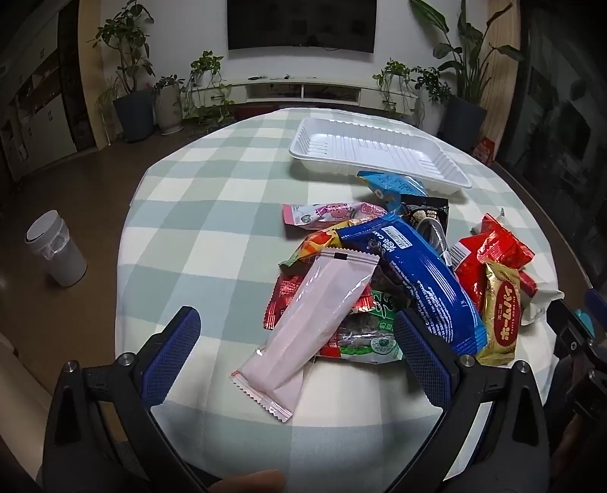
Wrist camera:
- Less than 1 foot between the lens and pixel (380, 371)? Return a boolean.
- True
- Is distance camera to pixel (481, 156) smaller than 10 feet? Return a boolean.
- True
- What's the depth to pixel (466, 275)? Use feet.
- About 0.5 feet
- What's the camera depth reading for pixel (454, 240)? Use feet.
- About 0.7 feet
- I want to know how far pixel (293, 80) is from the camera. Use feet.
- About 5.5 feet
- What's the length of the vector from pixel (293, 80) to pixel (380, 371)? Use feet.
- About 7.1 feet
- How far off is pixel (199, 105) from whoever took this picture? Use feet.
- About 5.8 feet
